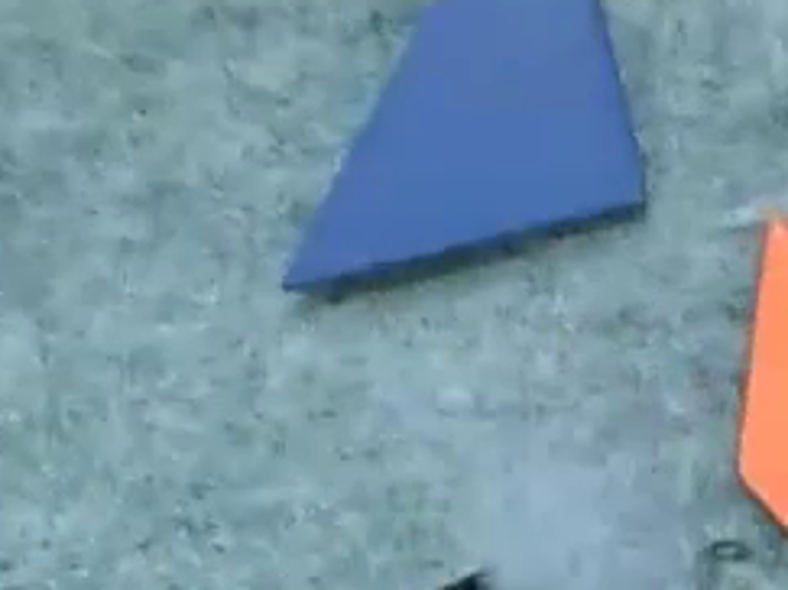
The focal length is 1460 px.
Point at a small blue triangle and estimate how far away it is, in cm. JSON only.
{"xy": [494, 141], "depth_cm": 17.3}
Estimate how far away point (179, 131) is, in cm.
18.2
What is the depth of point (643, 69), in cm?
17.7
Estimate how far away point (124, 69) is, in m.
0.180
